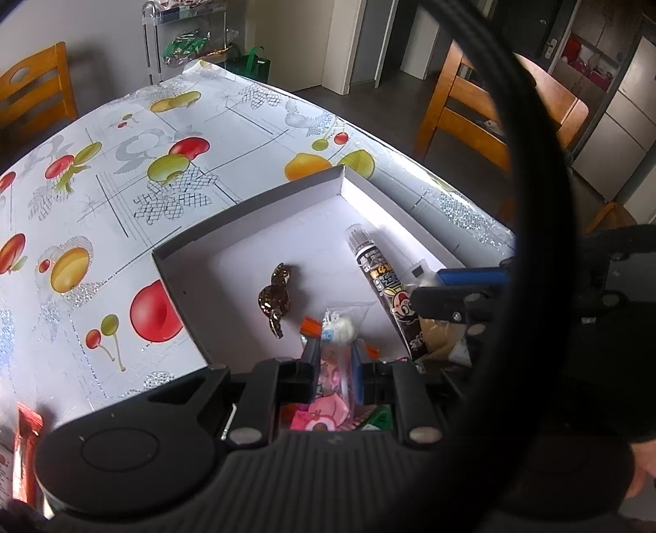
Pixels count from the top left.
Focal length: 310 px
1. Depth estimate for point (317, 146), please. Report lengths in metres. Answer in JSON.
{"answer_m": 0.337}
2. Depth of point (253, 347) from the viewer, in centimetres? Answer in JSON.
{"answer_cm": 20.6}
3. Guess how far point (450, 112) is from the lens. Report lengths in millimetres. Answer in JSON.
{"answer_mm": 757}
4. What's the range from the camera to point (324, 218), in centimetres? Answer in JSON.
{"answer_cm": 28.2}
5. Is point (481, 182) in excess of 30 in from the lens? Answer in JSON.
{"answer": true}
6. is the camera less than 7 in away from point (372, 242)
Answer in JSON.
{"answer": false}
